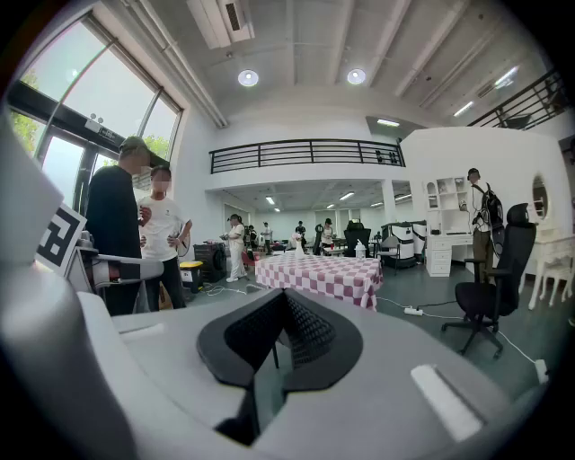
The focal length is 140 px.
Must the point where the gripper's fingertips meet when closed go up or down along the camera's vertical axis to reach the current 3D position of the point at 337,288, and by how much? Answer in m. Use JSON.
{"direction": "down", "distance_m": 0.398}

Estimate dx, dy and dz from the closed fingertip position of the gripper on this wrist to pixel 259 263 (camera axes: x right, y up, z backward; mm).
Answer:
(-297, -377, -1339)

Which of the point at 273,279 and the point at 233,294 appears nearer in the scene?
the point at 273,279

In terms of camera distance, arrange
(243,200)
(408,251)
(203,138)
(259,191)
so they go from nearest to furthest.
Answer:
(408,251)
(203,138)
(259,191)
(243,200)

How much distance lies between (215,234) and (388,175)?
219.76 inches

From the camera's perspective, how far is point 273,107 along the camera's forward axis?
373.7cm

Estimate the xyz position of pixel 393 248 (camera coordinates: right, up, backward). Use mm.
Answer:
(2368, -523, -2513)

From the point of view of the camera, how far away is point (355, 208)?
608.3 centimetres

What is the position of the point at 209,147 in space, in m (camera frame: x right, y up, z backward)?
(-2.488, 2.493, -3.690)

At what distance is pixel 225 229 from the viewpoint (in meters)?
4.692

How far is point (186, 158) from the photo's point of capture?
271.6 cm

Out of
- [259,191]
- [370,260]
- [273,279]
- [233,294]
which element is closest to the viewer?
[370,260]

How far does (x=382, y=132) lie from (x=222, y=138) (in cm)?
564.7

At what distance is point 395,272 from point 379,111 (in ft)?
17.379

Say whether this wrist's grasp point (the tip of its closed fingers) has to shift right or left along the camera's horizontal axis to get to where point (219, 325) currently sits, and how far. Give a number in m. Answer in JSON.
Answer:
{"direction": "left", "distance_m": 0.026}

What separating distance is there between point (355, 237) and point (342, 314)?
296.2 cm

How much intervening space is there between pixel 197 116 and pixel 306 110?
3.408m

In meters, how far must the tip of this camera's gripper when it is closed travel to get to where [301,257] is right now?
1.422

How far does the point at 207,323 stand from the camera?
53mm

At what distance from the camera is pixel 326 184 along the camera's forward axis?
4212mm

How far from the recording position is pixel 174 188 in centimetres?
240.7

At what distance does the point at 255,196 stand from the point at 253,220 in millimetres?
1762

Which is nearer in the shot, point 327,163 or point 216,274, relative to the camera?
point 216,274

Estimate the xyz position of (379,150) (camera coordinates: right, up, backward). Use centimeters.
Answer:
(297.7, 238.6, -352.2)

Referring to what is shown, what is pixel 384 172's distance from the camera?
10.869ft

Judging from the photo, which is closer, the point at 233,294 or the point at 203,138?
the point at 233,294

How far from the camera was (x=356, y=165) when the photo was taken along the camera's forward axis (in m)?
3.373
